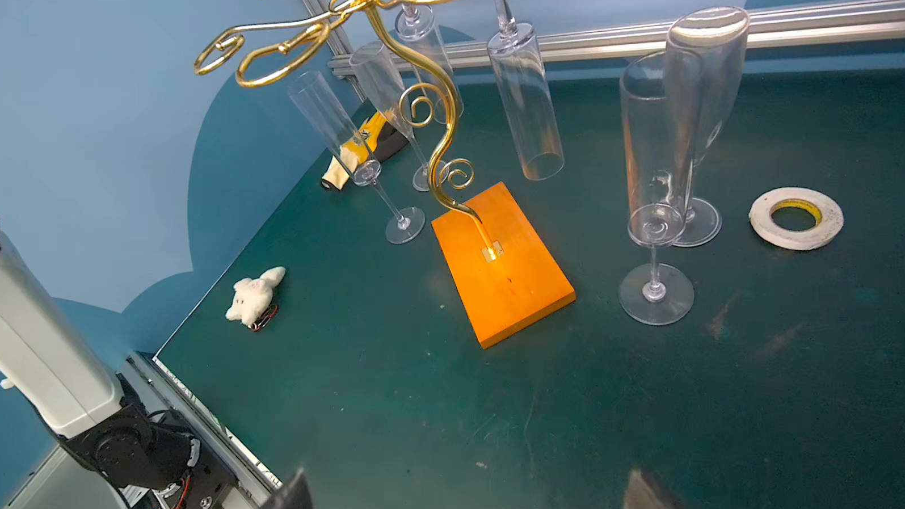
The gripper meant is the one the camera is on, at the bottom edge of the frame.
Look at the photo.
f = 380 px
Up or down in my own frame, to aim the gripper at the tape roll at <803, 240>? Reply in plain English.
In the tool frame, the vertical direction toward the tape roll at <803, 240> is down.
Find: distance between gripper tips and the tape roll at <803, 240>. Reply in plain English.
From the fingertips, the distance to the tape roll at <803, 240> comes to 17.3 inches.
